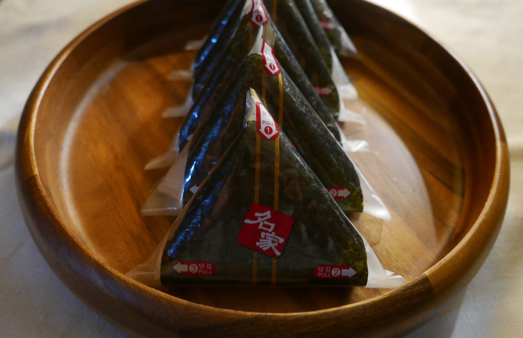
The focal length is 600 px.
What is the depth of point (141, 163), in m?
0.362
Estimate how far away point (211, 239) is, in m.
0.285
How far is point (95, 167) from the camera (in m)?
0.357
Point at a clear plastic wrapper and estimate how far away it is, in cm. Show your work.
Position in the image: (263, 221)
Edges: (184, 211), (403, 280)
Span in pixels = √((403 − 184)² + (280 − 211)²) = 230 px
Real span ≈ 11.0 cm
Depth = focal length × real span / span in pixels = 600 × 11.0 / 230 = 28.7 cm
